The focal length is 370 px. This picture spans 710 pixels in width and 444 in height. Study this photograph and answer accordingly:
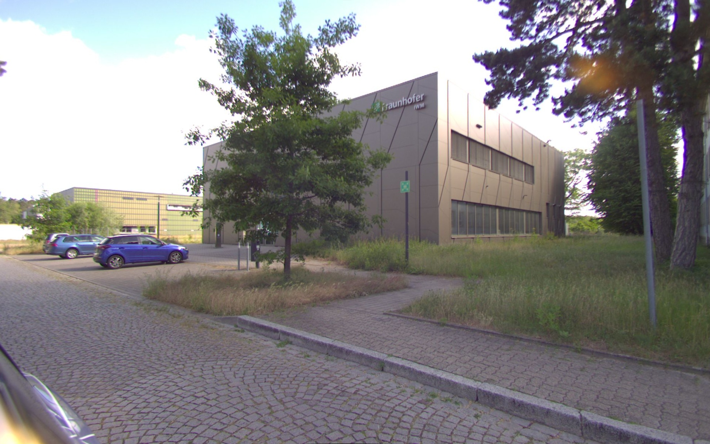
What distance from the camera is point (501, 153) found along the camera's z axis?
28.1 meters

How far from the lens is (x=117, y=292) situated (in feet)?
34.7

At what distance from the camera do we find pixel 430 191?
20652mm

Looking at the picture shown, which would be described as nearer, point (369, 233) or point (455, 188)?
point (369, 233)

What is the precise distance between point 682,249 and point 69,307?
14936mm

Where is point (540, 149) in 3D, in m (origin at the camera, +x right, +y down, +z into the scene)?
(18.42, -6.71, 35.61)

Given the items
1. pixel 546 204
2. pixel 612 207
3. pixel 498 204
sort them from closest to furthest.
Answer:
pixel 498 204 < pixel 546 204 < pixel 612 207

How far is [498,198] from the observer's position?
2673 cm

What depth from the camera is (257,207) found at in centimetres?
852

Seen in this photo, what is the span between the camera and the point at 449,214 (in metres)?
21.2

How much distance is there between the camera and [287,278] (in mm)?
9706

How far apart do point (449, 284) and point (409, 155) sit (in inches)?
496

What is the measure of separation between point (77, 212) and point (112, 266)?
5918cm

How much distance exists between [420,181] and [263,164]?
14.2 meters

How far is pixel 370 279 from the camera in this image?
10.4 meters

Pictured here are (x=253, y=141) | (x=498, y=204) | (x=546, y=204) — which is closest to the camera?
(x=253, y=141)

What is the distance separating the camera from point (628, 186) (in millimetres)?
40359

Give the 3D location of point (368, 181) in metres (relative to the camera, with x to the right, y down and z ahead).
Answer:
(0.51, -1.01, 9.80)

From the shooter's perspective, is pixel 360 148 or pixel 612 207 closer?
pixel 360 148

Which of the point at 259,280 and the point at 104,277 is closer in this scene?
the point at 259,280

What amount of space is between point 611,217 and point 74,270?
163 feet

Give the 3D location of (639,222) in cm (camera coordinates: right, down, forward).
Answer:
(3116, 21, 3959)

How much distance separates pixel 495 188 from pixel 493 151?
2.64m
